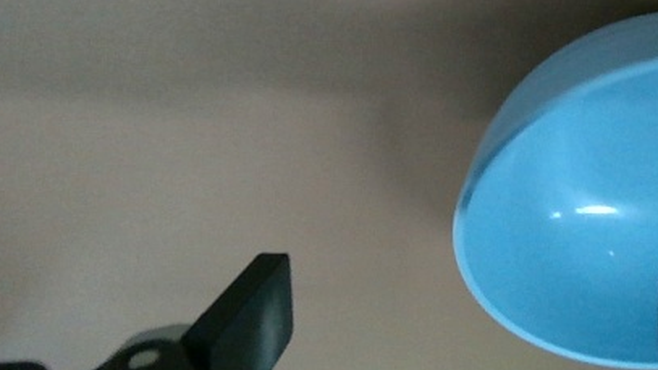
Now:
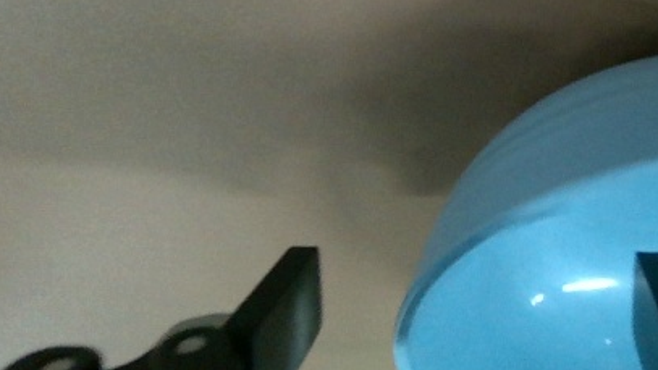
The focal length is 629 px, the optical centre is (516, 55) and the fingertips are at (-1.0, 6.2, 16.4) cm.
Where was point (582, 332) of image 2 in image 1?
[590, 244]
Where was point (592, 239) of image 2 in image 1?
[596, 176]
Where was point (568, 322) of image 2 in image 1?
[579, 235]
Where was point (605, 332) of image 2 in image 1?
[608, 247]
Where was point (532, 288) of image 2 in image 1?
[551, 206]
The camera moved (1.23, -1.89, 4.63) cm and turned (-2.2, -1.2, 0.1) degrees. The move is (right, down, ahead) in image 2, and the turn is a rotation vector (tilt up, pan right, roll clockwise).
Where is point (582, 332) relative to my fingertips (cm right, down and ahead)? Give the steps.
Same point in image 1: (590, 244)
Lens distortion: small
With the camera's turn undone = (590, 244) rotated by (2.2, 1.2, -0.1) degrees = (603, 218)
Disparity in y = 218 - 332 = -114 px
Pixels from centre = 218 - 55 = 163 px
Depth = (focal length * move down - pixels from centre * move ahead) / disparity = (629 * (-1.89) - 163 * 4.63) / (-114) = (-1188.81 - 754.69) / (-114) = -1943.5 / (-114) = 17.0 cm
Right of the camera = (x - centre x) * depth / focal length = (582 - 516) * 17.0 / 629 = 1.8 cm
Down from the camera = (y - centre y) * depth / focal length = (332 - 55) * 17.0 / 629 = 7.5 cm
Offset = (right, down, depth) - fingertips = (1.8, 7.5, 17.0) - (-1.0, 6.2, 16.4) = (2.8, 1.3, 0.6) cm
Is that point where the fingertips would close? maybe
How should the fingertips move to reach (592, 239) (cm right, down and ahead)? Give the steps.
Same point in image 1: (596, 176)
Lens distortion: small
With the camera's turn undone = (596, 176) rotated by (2.2, 1.2, -0.1) degrees = (609, 151)
Disparity in y = 151 - 239 = -88 px
Pixels from centre = 151 - 55 = 96 px
Depth = (focal length * move down - pixels from centre * move ahead) / disparity = (629 * (-1.89) - 96 * 4.63) / (-88) = (-1188.81 - 444.48) / (-88) = -1633.29 / (-88) = 18.6 cm
Right of the camera = (x - centre x) * depth / focal length = (592 - 516) * 18.6 / 629 = 2.2 cm
Down from the camera = (y - centre y) * depth / focal length = (239 - 55) * 18.6 / 629 = 5.4 cm
Offset = (right, down, depth) - fingertips = (2.2, 5.4, 18.6) - (-1.0, 6.2, 16.4) = (3.2, -0.8, 2.2) cm
Is that point where the fingertips would close? no
